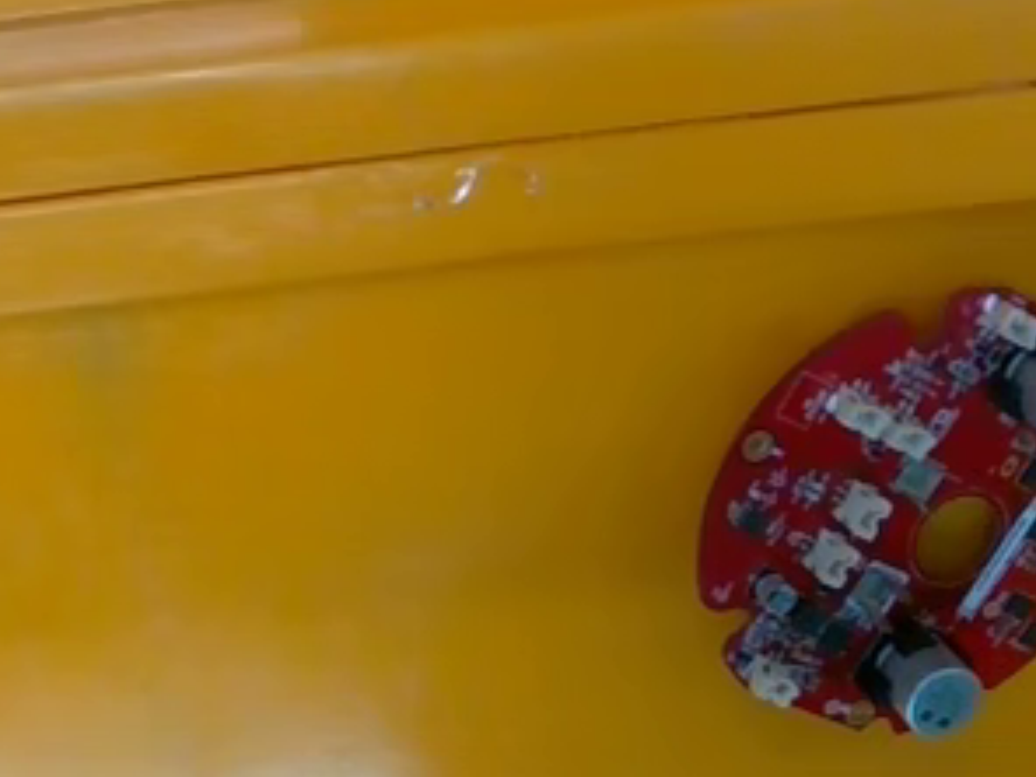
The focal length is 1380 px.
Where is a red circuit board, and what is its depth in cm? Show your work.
Pixel: (820, 512)
Edge pixels: (817, 713), (1024, 299)
Apparent size = √((1024 - 817)² + (713 - 299)²) = 463 px
Physical size ≈ 9.1 cm
Depth = focal length × physical size / apparent size = 1380 × 9.1 / 463 = 27.1 cm
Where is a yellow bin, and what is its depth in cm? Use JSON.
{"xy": [222, 138], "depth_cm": 18.1}
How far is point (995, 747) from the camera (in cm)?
29.4
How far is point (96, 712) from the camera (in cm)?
28.2
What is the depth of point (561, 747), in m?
0.289
